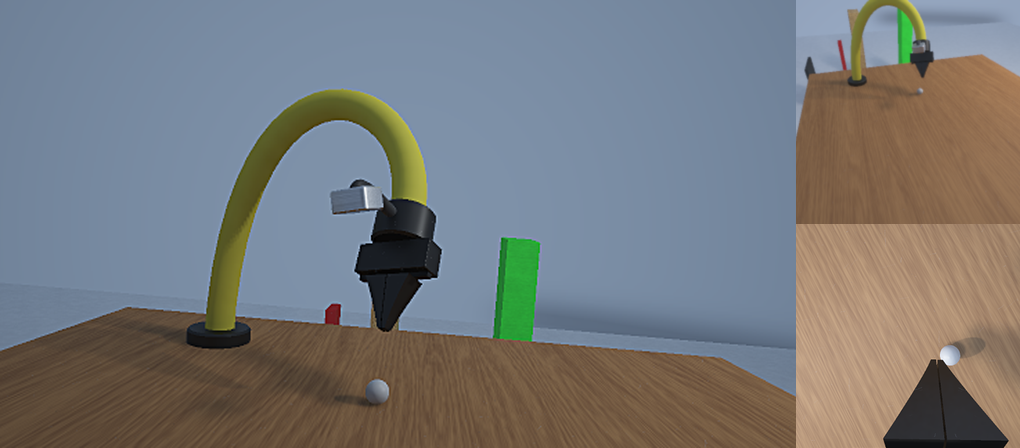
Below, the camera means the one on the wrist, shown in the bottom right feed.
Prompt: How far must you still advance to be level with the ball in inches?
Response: 1.8

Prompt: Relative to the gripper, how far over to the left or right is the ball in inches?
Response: 0.8 to the right

